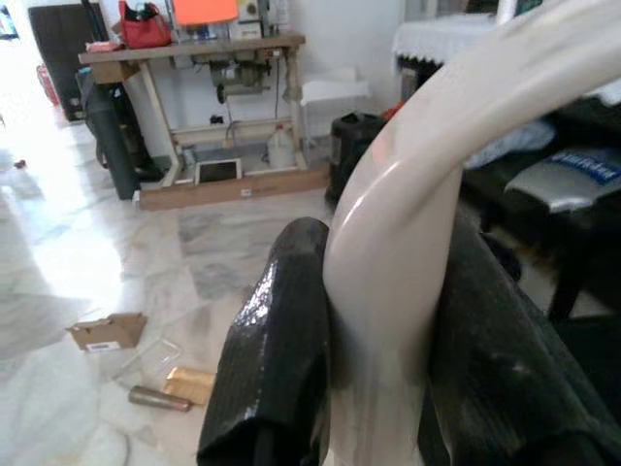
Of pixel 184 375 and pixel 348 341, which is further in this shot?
pixel 184 375

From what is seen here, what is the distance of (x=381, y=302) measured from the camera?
6.1cm

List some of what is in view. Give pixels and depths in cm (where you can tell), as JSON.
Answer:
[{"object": "sewing desk", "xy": [195, 48]}, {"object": "cream curved handle", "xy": [398, 252], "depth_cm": 5.8}]

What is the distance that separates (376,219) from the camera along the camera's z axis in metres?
0.057

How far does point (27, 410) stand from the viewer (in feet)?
3.198

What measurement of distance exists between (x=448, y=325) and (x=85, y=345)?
127.2 cm

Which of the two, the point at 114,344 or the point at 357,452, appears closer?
the point at 357,452

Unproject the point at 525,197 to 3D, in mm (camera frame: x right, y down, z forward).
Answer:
(469, -62, 857)

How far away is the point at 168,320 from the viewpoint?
1214 mm

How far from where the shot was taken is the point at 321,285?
66 millimetres

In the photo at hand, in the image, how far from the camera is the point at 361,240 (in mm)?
58

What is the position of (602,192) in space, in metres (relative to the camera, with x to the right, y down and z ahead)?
(0.571, -0.065, 0.770)

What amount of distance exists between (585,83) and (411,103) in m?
0.031

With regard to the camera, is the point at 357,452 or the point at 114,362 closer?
the point at 357,452

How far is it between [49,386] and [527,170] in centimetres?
130.1

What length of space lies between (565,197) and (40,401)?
1.308 m

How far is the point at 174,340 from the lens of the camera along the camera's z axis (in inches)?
44.98

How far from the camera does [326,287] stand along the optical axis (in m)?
0.064
